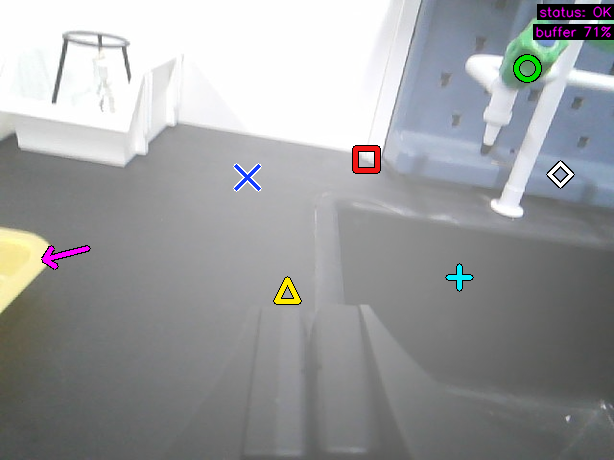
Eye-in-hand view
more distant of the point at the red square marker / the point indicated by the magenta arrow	the point at the red square marker
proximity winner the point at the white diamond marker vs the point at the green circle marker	the point at the green circle marker
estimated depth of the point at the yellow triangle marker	423 mm
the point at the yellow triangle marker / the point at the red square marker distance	402 mm
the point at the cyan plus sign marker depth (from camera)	647 mm
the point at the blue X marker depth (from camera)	632 mm
